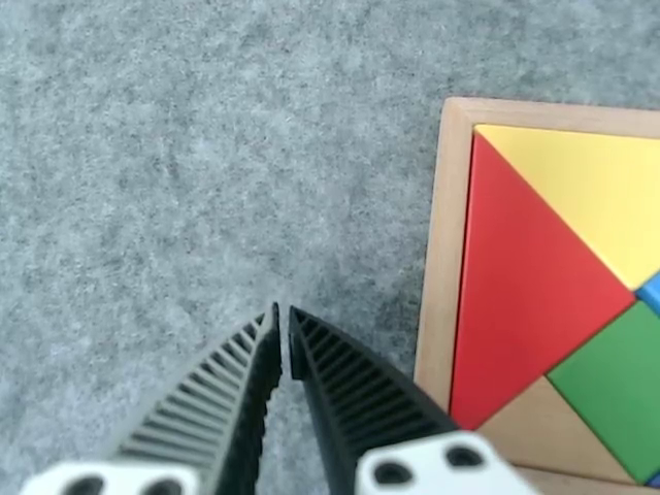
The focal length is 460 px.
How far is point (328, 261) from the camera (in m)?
0.16
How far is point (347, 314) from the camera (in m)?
0.16
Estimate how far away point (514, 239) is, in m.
0.15
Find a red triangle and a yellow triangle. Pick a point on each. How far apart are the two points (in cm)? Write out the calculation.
Red triangle: pixel (537, 293), depth ≈ 14.6 cm
Yellow triangle: pixel (599, 179), depth ≈ 15.0 cm
Offset in the image plane ≈ 4.2 cm
Depth offset = 15.0 - 14.6 = 0.4 cm
Straight-line distance = √(offset in the image plane² + depth offset²) = √(4.2² + 0.4²) = 4.2 cm
